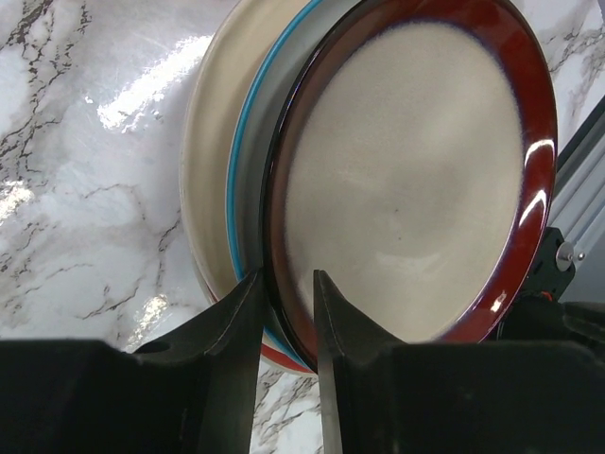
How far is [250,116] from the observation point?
13.8 cm

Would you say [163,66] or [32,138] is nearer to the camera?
[32,138]

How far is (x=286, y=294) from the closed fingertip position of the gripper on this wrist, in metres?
0.010

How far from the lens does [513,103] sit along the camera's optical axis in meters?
0.208

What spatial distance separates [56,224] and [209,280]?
0.277 ft

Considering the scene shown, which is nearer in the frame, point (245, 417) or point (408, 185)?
point (245, 417)

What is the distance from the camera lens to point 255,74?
0.143 m

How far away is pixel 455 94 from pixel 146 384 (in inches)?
7.58

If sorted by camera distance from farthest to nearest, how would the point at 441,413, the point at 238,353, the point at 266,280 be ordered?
the point at 266,280 > the point at 238,353 > the point at 441,413

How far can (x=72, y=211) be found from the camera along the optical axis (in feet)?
0.572

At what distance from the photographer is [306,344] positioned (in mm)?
161

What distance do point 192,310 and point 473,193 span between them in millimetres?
172

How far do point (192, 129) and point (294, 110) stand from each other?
1.53 inches

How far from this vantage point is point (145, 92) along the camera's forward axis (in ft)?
0.596

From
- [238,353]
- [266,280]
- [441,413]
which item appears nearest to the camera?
[441,413]

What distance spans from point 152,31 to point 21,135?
0.077 m

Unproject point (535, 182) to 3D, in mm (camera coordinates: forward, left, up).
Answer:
(227, -142, 31)

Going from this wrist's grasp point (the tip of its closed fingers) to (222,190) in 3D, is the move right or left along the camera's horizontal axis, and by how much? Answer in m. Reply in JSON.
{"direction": "left", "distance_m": 0.026}

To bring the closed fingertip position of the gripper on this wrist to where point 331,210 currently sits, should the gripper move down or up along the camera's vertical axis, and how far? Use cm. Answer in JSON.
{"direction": "up", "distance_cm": 2.8}

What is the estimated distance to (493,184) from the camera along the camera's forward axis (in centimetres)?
21.6

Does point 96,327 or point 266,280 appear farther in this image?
point 96,327

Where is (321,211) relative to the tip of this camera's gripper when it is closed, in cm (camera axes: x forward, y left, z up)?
(1.3, -1.4, 2.8)

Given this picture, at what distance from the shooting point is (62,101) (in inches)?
6.56

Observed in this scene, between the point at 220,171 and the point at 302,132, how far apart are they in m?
0.036

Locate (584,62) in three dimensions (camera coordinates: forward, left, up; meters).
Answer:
(0.350, -0.267, 0.161)

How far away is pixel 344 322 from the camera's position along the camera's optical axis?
0.091 meters

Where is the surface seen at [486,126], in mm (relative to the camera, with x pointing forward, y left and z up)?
(203, -100, 58)
